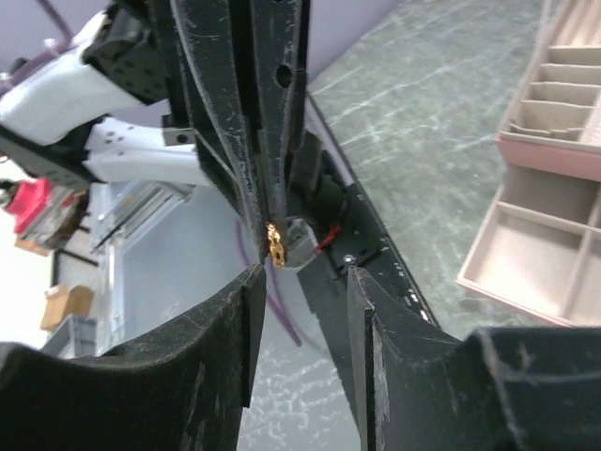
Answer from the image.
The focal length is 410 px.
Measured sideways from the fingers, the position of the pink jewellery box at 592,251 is 0.24 metres right.
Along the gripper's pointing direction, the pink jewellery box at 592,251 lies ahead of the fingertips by 0.12 metres.
